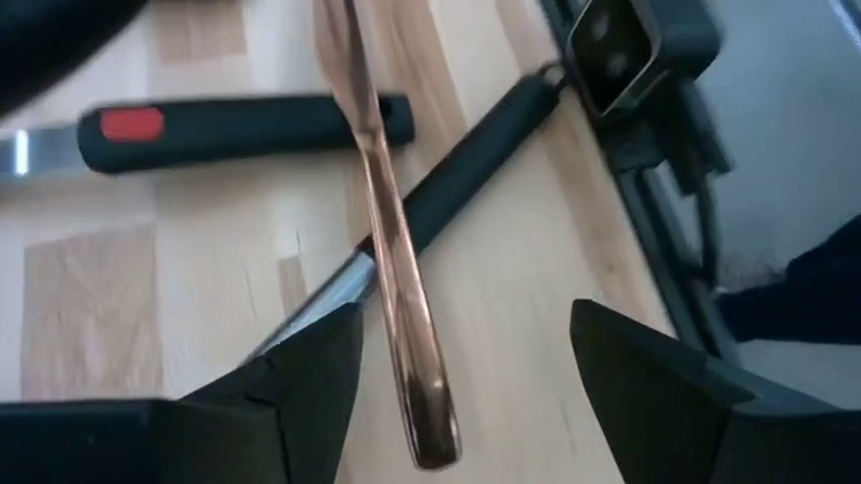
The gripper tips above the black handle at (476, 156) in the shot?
no

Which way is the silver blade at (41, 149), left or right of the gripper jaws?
left

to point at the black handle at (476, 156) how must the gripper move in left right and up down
right by 0.7 centimetres, up by 3.0 centimetres

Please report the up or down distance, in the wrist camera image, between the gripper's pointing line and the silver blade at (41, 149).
up by 3.5 centimetres

